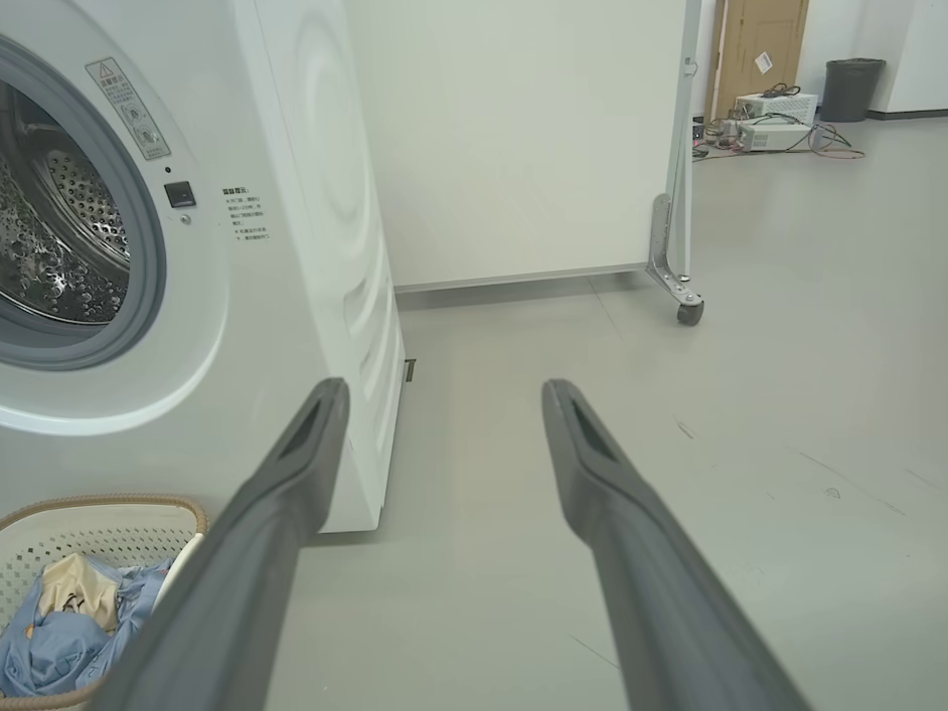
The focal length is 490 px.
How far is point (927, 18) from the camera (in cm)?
196.2
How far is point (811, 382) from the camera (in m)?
0.75
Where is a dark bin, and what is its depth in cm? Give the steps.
Pixel: (853, 73)
Opposite edges: (824, 86), (873, 93)
Apparent size = √((873 - 824)² + (93 - 86)²) = 49 px
True size ≈ 21.2 cm
Depth = focal length · true size / apparent size = 490 · 21.2 / 49 = 212.0 cm
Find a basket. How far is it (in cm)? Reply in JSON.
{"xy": [125, 528], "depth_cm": 56.0}
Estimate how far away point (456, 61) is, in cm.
86.6
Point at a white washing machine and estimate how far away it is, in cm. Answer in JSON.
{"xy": [85, 224], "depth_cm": 69.1}
